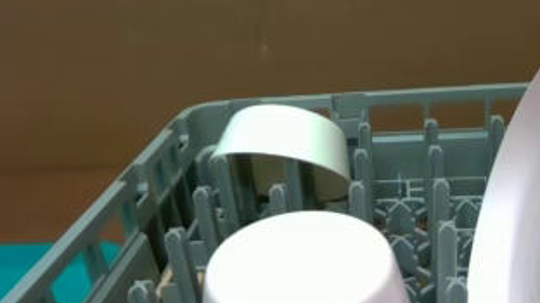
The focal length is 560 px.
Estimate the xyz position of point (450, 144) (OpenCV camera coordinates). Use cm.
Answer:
(16.0, -0.6, 48.3)

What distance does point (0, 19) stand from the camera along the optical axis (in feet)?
2.136

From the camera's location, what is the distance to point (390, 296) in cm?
26.8

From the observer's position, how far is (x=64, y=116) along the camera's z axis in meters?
0.686

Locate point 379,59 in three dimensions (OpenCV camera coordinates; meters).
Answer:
(0.115, -0.095, 0.582)

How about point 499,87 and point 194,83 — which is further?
point 194,83

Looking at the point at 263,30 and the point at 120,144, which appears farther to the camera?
the point at 120,144

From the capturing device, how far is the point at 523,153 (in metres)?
0.308

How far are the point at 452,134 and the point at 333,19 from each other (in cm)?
17.7

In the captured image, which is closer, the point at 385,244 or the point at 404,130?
the point at 385,244

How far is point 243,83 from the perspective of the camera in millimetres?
623

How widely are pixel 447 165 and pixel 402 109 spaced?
0.065 metres

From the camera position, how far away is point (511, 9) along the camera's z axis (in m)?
0.536

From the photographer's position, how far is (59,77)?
665 millimetres

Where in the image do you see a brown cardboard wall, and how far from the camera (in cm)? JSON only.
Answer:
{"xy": [123, 12], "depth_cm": 61.9}

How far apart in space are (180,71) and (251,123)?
0.225 metres

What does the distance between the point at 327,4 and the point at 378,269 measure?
1.194ft

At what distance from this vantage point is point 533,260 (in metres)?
0.283
